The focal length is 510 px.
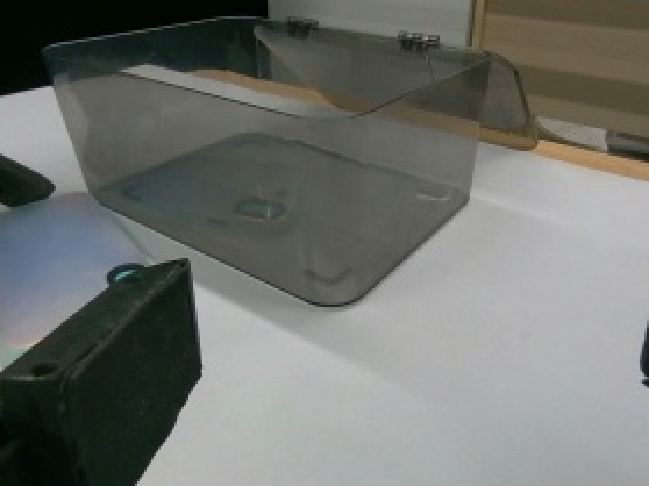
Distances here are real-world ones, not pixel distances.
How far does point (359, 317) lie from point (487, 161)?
8.51 inches

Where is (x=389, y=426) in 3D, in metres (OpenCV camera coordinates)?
(0.025, 0.071, 0.191)

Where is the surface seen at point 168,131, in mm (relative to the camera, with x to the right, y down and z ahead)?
(-77, -56, 260)

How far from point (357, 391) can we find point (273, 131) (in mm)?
113

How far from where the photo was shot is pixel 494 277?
0.883 feet

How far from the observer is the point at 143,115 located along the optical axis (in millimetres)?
269

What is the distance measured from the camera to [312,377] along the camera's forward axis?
214 mm

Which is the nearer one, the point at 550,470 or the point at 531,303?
the point at 550,470

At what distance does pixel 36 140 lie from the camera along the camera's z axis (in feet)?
1.497

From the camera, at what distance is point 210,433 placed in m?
0.194

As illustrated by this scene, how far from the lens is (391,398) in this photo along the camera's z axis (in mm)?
203

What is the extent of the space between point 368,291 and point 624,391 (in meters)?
0.126

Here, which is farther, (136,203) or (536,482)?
(136,203)

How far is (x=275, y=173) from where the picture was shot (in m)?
0.223

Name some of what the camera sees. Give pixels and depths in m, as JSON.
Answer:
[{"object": "phone", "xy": [47, 268], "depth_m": 0.292}]

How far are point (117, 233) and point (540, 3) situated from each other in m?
1.289

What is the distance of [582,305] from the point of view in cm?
24.6

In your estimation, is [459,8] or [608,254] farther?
[459,8]
